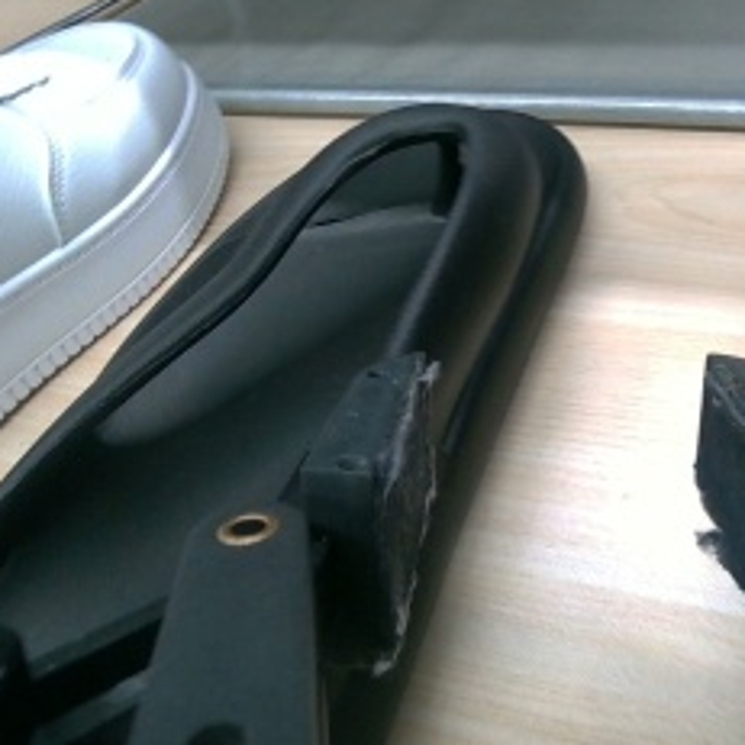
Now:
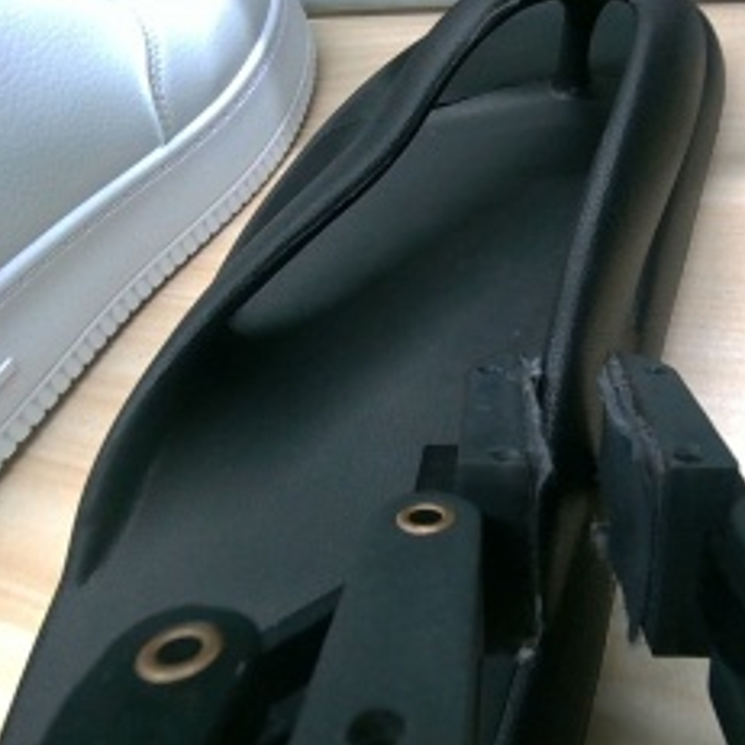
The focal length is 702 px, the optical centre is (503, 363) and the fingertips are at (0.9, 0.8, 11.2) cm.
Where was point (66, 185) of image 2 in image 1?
out of view
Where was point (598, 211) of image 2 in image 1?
[415, 320]
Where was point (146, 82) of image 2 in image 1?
[47, 190]
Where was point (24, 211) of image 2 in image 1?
out of view
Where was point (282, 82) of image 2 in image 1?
[188, 185]
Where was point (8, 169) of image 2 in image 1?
out of view
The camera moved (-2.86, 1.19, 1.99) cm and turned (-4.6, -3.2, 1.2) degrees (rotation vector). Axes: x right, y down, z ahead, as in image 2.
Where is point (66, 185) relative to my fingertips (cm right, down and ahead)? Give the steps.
Match in image 1: out of view, so can't triangulate
Depth: about 17.6 cm
Right of the camera = (x - centre x) * depth / focal length = (66 - 503) * 17.6 / 702 = -11.0 cm
Down from the camera = (y - centre y) * depth / focal length = (185 - 363) * 17.6 / 702 = -4.5 cm
From the fingertips = (right, down, depth) - fingertips = (-11.0, -4.5, 17.6) - (0.9, 0.8, 11.2) = (-11.9, -5.3, 6.4) cm
Between the fingers? no
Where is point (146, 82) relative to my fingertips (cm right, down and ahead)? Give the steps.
Match in image 1: (47, 190)
Lens distortion: small
Corrected for the turn = (47, 190) rotated by (4.6, 3.2, -1.2) degrees = (88, 145)
Shift in y = 145 - 82 = 63 px
Pixels from centre = 145 - 363 = -218 px
Depth = (focal length * move down - pixels from centre * move ahead) / shift = (702 * 1.19 - (-218) * 1.99) / 63 = (835.38 - (-433.82)) / 63 = 1269.2 / 63 = 20.1 cm
Right of the camera: about -10.3 cm
Down from the camera: about -8.2 cm
From the fingertips = (right, down, depth) - fingertips = (-10.3, -8.2, 20.1) - (0.9, 0.8, 11.2) = (-11.2, -9.0, 8.9) cm
Between the fingers? no
